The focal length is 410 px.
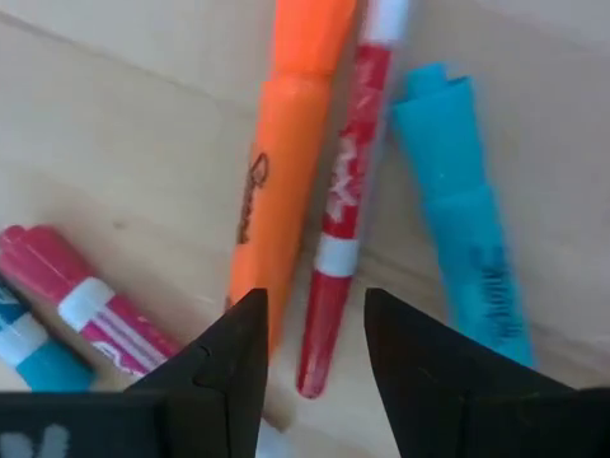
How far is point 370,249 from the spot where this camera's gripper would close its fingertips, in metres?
0.023

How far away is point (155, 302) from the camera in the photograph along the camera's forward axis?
139mm

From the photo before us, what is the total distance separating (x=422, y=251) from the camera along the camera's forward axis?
0.119 m

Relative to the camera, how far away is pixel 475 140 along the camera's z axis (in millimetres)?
95

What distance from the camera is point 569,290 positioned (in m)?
0.118

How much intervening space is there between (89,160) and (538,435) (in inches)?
5.00

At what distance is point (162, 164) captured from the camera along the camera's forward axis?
4.71 inches

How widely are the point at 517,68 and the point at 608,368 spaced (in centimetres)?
9.1

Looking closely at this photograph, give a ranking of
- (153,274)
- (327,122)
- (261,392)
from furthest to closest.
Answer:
1. (153,274)
2. (327,122)
3. (261,392)

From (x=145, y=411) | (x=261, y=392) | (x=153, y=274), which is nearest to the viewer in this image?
(x=145, y=411)

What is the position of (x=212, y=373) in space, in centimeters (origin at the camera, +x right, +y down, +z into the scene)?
(-1.4, 2.2, 6.2)

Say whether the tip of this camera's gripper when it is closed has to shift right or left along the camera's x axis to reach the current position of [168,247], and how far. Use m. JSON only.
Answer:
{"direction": "left", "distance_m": 0.047}

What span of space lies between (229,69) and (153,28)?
23 mm

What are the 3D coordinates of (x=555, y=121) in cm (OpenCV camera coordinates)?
(6.0, -2.6, 10.2)

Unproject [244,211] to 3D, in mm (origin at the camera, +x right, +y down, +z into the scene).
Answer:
(-16, -4, 107)

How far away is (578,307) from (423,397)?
2.84 inches

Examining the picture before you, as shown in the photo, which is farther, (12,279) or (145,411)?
(12,279)

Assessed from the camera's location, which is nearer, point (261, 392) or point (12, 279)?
point (261, 392)

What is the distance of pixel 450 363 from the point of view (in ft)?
0.221

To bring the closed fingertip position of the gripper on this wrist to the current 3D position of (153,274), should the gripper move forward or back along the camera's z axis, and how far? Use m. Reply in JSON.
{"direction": "forward", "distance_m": 0.025}

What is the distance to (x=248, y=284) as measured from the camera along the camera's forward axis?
11.2 centimetres

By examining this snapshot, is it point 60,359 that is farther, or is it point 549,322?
point 60,359

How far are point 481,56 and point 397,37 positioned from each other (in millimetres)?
22

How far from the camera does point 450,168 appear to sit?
0.096m

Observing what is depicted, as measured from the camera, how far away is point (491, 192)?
0.099 meters

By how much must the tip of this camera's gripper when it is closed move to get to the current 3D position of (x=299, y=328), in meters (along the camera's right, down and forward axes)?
(-0.005, 0.014, 0.025)
